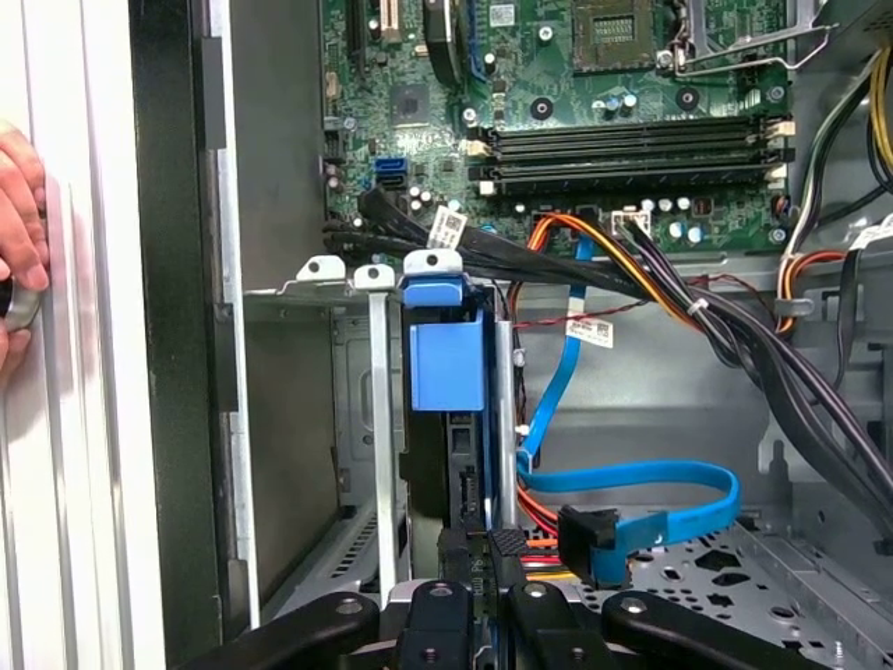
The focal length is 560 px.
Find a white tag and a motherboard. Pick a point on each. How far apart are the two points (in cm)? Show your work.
White tag: at (448, 226), depth ≈ 23.2 cm
Motherboard: at (507, 112), depth ≈ 29.7 cm
Offset across the image ≈ 8.2 cm
Depth offset = 29.7 − 23.2 = 6.5 cm
Total distance = √(offset across the image² + depth offset²) = √(8.2² + 6.5²) = 10.5 cm
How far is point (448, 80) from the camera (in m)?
0.271
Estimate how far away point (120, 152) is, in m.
0.344
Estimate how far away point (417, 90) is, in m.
0.302
